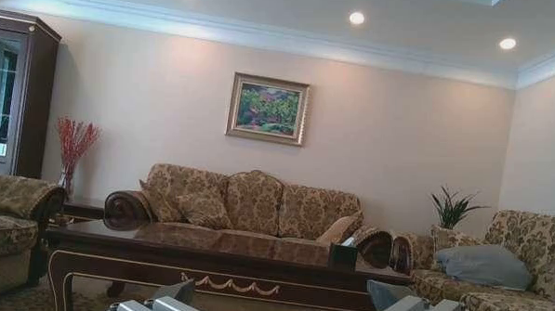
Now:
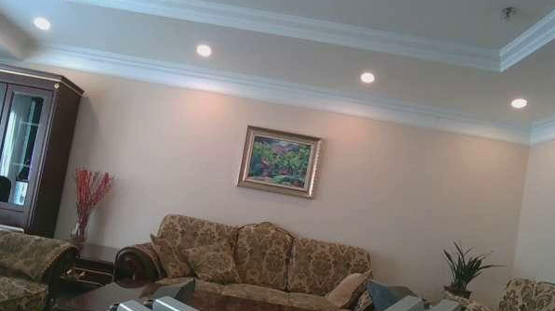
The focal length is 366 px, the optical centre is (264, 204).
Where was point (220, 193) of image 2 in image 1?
[209, 142]
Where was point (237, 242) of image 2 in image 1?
[227, 190]
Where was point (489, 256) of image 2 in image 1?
[475, 197]
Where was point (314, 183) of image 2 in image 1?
[303, 131]
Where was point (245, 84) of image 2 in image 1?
[231, 29]
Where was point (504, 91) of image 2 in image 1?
[493, 29]
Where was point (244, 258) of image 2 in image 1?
[234, 205]
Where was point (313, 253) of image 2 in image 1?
[304, 199]
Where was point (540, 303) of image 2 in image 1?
[525, 229]
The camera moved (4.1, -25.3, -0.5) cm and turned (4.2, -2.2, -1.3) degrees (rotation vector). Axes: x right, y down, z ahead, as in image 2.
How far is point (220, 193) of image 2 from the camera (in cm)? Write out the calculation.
Match in image 1: (209, 142)
Lens distortion: small
With the camera's turn undone = (209, 142) rotated by (-4.2, 2.2, 1.3) degrees = (225, 168)
Parallax in y = 168 − 193 = -25 px
Pixels from centre = 168 − 204 = -36 px
Depth = (focal length × move down − pixels from centre × move ahead) / parallax = (366 × (-25.3) − (-36) × (-0.5)) / (-25) = (-9259.8 − 18) / (-25) = -9277.8 / (-25) = 371.1 cm
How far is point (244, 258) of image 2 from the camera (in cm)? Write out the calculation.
Match in image 1: (234, 205)
Lens distortion: small
With the camera's turn undone = (234, 205) rotated by (-4.2, 2.2, 1.3) degrees = (248, 231)
Parallax in y = 231 − 258 = -27 px
Pixels from centre = 231 − 204 = 27 px
Depth = (focal length × move down − pixels from centre × move ahead) / parallax = (366 × (-25.3) − 27 × (-0.5)) / (-27) = (-9259.8 − (-13.5)) / (-27) = -9246.3 / (-27) = 342.5 cm
